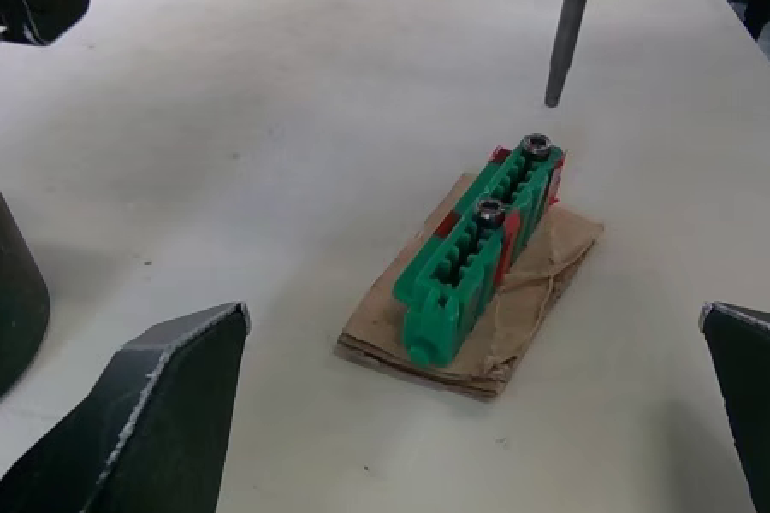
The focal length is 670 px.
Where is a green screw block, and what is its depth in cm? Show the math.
Pixel: (445, 286)
Opposite edges: (440, 224), (508, 268)
Span in pixels = sqrt((508 - 440)^2 + (268 - 224)^2) = 81 px
Real span ≈ 1.3 cm
Distance = focal length * real span / span in pixels = 670 * 1.3 / 81 = 10.8 cm
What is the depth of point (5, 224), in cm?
9.8
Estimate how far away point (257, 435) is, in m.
0.096
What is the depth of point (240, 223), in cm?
12.7
